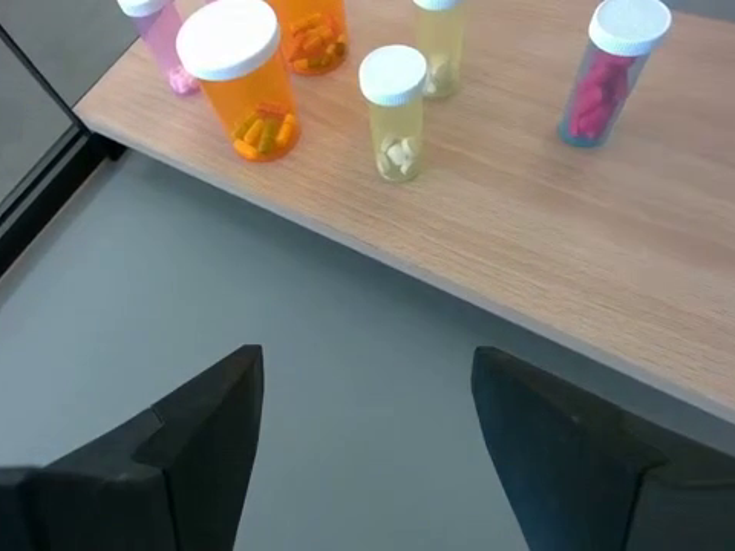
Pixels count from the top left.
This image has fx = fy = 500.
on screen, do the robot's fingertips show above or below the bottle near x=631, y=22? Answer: below
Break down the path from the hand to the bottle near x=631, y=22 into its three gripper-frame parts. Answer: right 10.4 cm, up 8.3 cm, forward 10.8 cm
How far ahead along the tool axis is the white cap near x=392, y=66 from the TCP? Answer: 11.2 cm
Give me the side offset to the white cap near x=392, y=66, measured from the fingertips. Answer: right 1.6 cm
